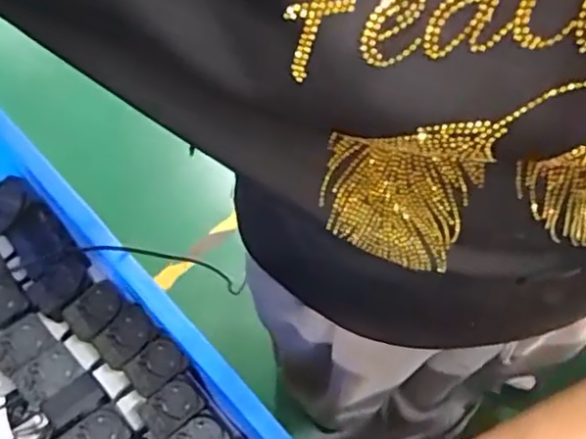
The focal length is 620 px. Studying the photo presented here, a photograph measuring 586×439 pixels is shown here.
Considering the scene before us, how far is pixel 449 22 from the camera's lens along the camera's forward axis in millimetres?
194

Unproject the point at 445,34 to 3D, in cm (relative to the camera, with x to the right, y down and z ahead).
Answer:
(4.6, -5.4, 19.6)

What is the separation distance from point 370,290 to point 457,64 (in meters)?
0.233

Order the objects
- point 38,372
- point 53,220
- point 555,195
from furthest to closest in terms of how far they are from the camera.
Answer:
1. point 53,220
2. point 38,372
3. point 555,195

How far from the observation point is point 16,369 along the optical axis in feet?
1.892

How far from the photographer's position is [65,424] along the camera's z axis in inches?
22.27

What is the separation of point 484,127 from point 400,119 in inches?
1.08

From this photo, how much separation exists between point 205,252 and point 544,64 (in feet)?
3.693

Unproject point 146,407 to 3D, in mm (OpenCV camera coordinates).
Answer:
(-141, 183, 580)

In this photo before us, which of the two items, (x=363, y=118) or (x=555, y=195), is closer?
(x=363, y=118)

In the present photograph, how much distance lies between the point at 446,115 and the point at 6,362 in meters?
0.526

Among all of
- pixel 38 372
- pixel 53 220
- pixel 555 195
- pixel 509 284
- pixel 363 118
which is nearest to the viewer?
pixel 363 118

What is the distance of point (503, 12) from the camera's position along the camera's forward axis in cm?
18.9

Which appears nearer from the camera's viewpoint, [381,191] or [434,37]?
[434,37]

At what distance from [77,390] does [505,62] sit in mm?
517

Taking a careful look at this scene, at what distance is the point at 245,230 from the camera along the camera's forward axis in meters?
0.519

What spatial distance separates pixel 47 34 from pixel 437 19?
0.457ft

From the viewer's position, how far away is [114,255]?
1.610ft

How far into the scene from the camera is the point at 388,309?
0.419m

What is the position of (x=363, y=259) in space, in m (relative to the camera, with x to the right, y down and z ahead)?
(0.046, 0.027, 0.397)

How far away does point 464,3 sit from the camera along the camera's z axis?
0.190 meters

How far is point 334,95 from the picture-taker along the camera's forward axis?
0.687ft

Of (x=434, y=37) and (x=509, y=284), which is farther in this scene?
(x=509, y=284)
